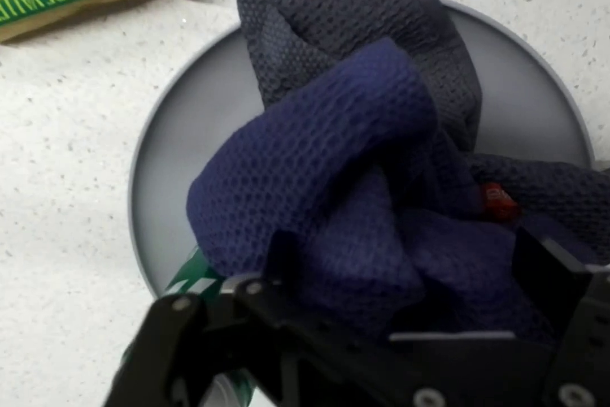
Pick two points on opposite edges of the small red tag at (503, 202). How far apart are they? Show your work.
Actual size ~ 1.8 cm
Endpoints: (482, 203), (517, 202)
Apparent size = sqrt((517 - 482)**2 + (203 - 202)**2) = 35 px
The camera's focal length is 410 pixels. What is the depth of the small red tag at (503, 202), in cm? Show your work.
Distance = focal length * actual size / apparent size = 410 * 1.8 / 35 = 21.1 cm
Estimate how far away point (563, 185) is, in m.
0.203
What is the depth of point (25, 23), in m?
0.192
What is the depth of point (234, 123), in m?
0.228
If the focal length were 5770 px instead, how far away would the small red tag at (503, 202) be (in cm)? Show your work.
Distance = focal length * actual size / apparent size = 5770 * 1.8 / 35 = 296.7 cm
